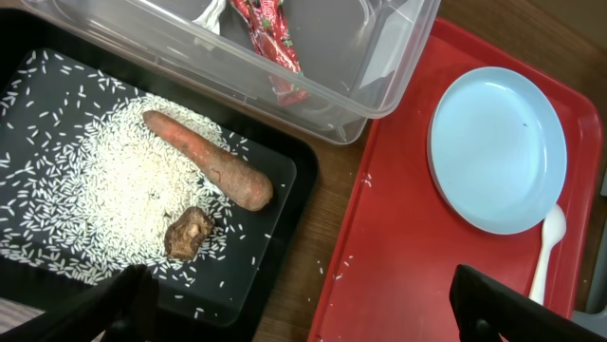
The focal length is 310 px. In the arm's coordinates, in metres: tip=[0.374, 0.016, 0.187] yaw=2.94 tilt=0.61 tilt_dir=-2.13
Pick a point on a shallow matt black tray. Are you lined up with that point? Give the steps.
Shallow matt black tray: at (261, 252)
Where the gripper would land if lowered straight down: (252, 230)
Error right in the picture ≈ 0.009 m
Error up in the picture ≈ -0.021 m
Picture right, in the arm's axes = (cos(yaw), sin(yaw)) = (cos(2.94), sin(2.94)) = (-0.980, 0.200)
Picture up, in the arm's axes = (-sin(yaw), cos(yaw)) = (-0.200, -0.980)
Move = error right · picture right + error up · picture up = 0.009 · (-0.980, 0.200) + (-0.021) · (-0.200, -0.980) = (-0.005, 0.022) m
Target = tip + move = (0.374, 0.016) + (-0.005, 0.022) = (0.369, 0.038) m
Length of the move = √((-0.005)² + 0.022²) = 0.023 m
Lined up (within 0.02 m)? 0.023 ≥ 0.02, so no
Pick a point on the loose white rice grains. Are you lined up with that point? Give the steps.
Loose white rice grains: at (104, 180)
Where the gripper would land if lowered straight down: (252, 230)
Error right in the picture ≈ -0.125 m
Error up in the picture ≈ 0.042 m
Picture right, in the arm's axes = (cos(yaw), sin(yaw)) = (cos(2.94), sin(2.94)) = (-0.980, 0.200)
Picture up, in the arm's axes = (-sin(yaw), cos(yaw)) = (-0.200, -0.980)
Move = error right · picture right + error up · picture up = -0.125 · (-0.980, 0.200) + 0.042 · (-0.200, -0.980) = (0.114, -0.066) m
Target = tip + move = (0.374, 0.016) + (0.114, -0.066) = (0.488, -0.050) m
Length of the move = √(0.114² + (-0.066)²) = 0.132 m
Lined up (within 0.02 m)? 0.132 ≥ 0.02, so no
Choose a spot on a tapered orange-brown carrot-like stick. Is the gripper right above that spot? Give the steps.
Tapered orange-brown carrot-like stick: at (210, 162)
Where the gripper would land if lowered straight down: (252, 230)
Error right in the picture ≈ -0.038 m
Error up in the picture ≈ 0.057 m
Picture right, in the arm's axes = (cos(yaw), sin(yaw)) = (cos(2.94), sin(2.94)) = (-0.980, 0.200)
Picture up, in the arm's axes = (-sin(yaw), cos(yaw)) = (-0.200, -0.980)
Move = error right · picture right + error up · picture up = -0.038 · (-0.980, 0.200) + 0.057 · (-0.200, -0.980) = (0.026, -0.063) m
Target = tip + move = (0.374, 0.016) + (0.026, -0.063) = (0.400, -0.047) m
Length of the move = √(0.026² + (-0.063)²) = 0.068 m
Lined up (within 0.02 m)? 0.068 ≥ 0.02, so no
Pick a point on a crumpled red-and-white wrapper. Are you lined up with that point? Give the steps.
Crumpled red-and-white wrapper: at (270, 43)
Where the gripper would land if lowered straight down: (252, 230)
Error right in the picture ≈ 0.011 m
Error up in the picture ≈ 0.174 m
Picture right, in the arm's axes = (cos(yaw), sin(yaw)) = (cos(2.94), sin(2.94)) = (-0.980, 0.200)
Picture up, in the arm's axes = (-sin(yaw), cos(yaw)) = (-0.200, -0.980)
Move = error right · picture right + error up · picture up = 0.011 · (-0.980, 0.200) + 0.174 · (-0.200, -0.980) = (-0.046, -0.168) m
Target = tip + move = (0.374, 0.016) + (-0.046, -0.168) = (0.328, -0.152) m
Length of the move = √((-0.046)² + (-0.168)²) = 0.174 m
Lined up (within 0.02 m)? 0.174 ≥ 0.02, so no
